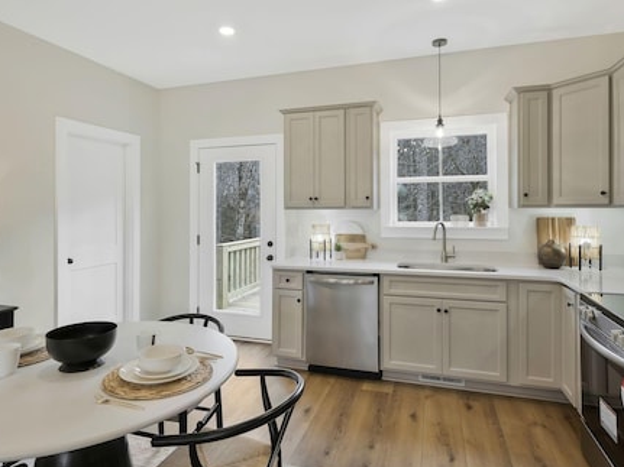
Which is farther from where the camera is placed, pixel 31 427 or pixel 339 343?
pixel 339 343

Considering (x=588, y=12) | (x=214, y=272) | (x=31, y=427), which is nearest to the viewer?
(x=31, y=427)

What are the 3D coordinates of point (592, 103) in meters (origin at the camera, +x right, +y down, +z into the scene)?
(2.00, -0.93, 3.02)

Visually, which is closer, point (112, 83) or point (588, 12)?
point (588, 12)

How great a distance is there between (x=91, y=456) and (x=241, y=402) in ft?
5.50

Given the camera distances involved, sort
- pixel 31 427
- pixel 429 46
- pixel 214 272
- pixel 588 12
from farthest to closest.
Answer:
pixel 214 272 > pixel 429 46 > pixel 588 12 > pixel 31 427

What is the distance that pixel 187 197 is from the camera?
15.1ft

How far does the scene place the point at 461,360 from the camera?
10.5 feet

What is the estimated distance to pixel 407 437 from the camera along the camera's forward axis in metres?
2.59

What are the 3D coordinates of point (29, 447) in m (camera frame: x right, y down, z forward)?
(-0.71, 0.54, 1.00)

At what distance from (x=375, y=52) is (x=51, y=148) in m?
2.99

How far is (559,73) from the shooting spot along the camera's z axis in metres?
3.54

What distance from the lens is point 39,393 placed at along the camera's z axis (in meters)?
1.28

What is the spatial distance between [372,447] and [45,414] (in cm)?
189

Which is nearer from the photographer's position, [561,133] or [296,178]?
[561,133]

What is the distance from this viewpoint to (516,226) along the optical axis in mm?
3654

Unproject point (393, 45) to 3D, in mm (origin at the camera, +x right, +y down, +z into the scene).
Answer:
(701, -1651, 3601)

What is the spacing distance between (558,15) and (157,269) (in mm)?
4447

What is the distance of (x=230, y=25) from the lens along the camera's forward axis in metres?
3.17

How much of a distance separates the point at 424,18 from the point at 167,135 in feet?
9.95

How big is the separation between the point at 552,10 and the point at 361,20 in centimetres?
138

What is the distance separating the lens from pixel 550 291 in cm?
302

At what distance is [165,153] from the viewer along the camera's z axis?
469 cm
